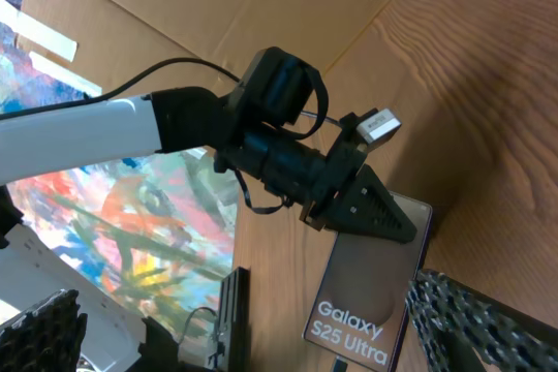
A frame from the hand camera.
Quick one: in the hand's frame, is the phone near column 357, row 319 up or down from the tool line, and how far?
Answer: 159 mm down
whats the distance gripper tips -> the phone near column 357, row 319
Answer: approx 243 mm
